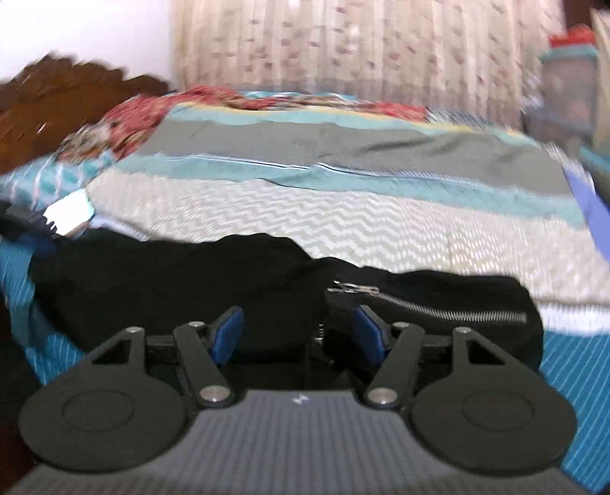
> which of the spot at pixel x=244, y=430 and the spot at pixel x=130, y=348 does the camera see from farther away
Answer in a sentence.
The spot at pixel x=130, y=348 is the more distant one.
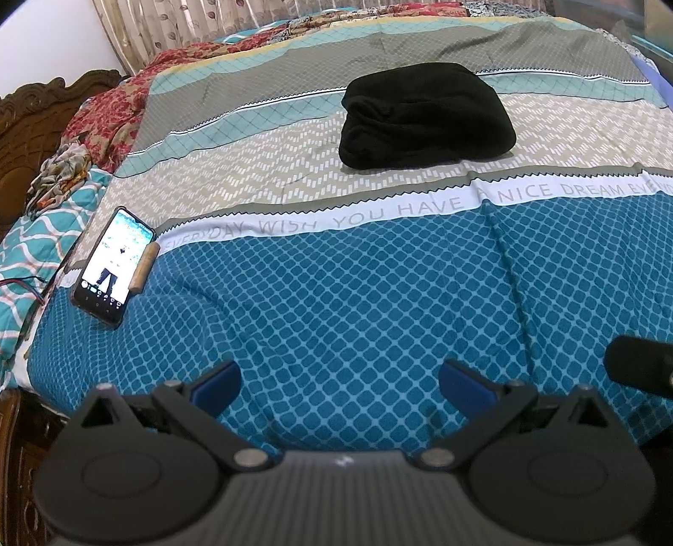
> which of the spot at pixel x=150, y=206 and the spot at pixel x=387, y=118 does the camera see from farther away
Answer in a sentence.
The spot at pixel x=150, y=206 is the more distant one.
